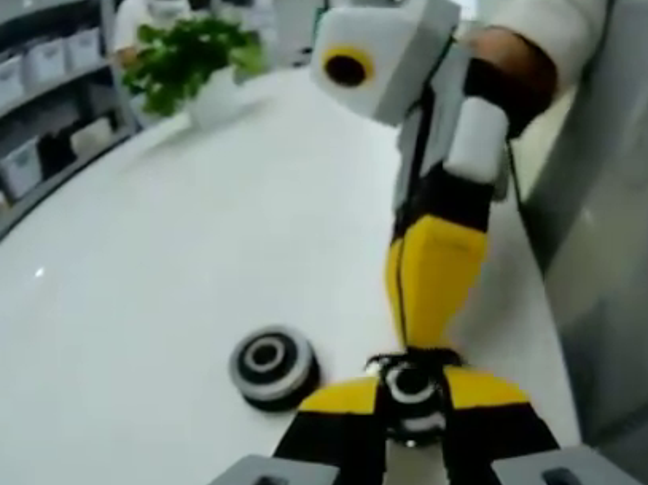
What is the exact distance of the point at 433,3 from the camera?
13.2 centimetres

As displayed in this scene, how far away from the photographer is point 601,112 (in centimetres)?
14.8

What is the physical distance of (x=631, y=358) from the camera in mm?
105

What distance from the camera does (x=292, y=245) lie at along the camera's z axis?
25.6cm

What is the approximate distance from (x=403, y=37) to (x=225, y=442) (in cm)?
20.8

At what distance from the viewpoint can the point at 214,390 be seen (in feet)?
0.540

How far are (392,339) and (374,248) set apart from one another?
79mm

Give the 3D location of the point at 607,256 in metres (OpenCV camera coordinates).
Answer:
(0.153, 0.011, 0.138)

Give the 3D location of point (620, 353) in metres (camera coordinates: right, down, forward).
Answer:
(0.141, 0.061, 0.113)

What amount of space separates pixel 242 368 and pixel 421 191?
0.113 m

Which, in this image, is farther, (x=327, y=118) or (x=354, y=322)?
(x=327, y=118)

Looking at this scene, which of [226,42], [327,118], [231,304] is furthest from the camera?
[226,42]

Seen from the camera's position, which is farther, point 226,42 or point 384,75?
point 226,42

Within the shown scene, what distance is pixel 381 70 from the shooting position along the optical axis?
0.153m

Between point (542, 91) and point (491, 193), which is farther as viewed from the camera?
point (542, 91)

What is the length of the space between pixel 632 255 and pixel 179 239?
1.173ft

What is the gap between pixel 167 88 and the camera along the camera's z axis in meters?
0.672

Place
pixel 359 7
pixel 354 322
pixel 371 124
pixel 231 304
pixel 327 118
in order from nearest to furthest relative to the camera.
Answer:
pixel 359 7
pixel 354 322
pixel 231 304
pixel 371 124
pixel 327 118

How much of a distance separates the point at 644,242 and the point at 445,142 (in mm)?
117

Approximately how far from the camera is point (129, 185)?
54.3 centimetres

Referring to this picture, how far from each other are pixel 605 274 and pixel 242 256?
249mm

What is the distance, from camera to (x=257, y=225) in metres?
0.297

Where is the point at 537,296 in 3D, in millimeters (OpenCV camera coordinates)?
(114, 32, 156)
